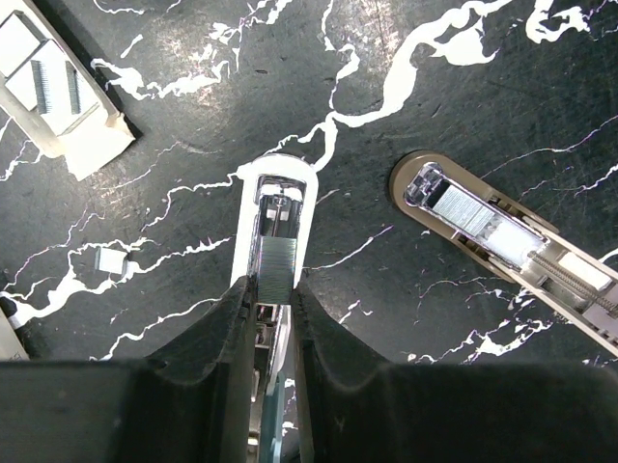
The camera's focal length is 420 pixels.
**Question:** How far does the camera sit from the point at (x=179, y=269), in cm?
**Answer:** About 18.5cm.

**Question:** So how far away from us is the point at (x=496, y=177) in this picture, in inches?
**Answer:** About 7.1in.

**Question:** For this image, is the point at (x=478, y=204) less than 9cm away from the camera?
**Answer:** No.

